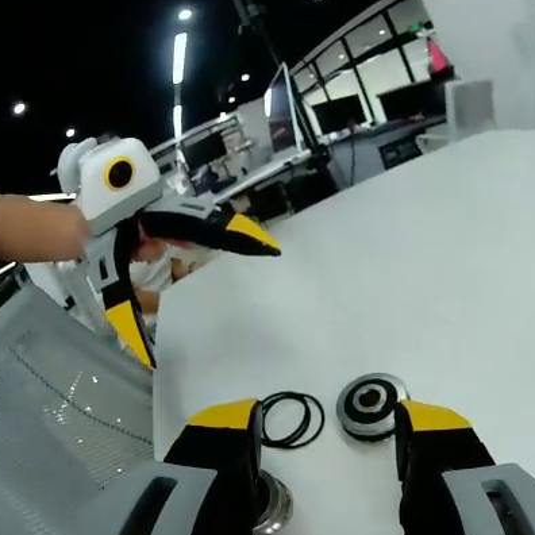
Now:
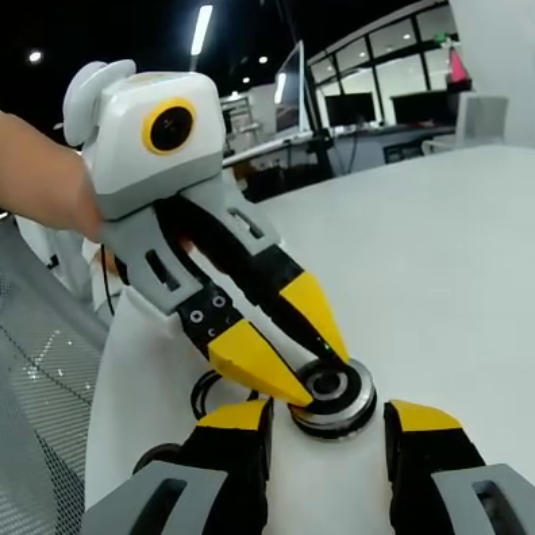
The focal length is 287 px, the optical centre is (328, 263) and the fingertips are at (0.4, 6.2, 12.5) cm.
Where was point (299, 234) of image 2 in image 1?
[311, 253]
